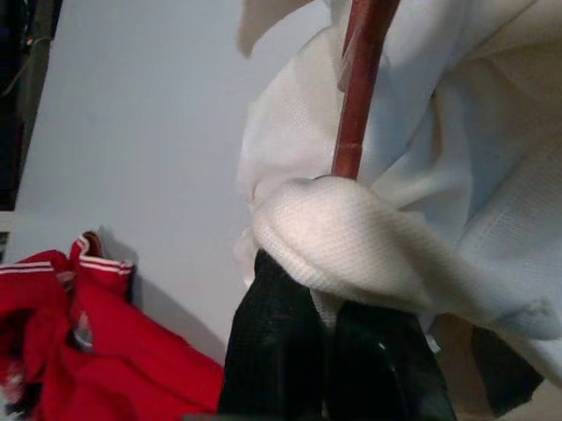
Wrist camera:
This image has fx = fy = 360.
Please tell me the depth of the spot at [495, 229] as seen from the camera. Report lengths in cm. 9.4 cm
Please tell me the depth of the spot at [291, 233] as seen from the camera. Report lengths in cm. 6.1 cm
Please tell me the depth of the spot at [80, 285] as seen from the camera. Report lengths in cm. 30.5 cm
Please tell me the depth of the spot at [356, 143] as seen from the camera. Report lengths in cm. 6.8 cm
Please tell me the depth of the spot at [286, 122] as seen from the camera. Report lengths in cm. 11.5 cm
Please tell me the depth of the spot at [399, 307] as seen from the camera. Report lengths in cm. 6.0 cm
